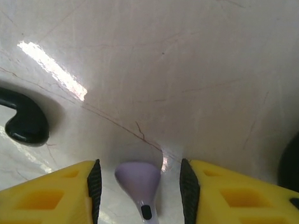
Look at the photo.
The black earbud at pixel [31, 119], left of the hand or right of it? left
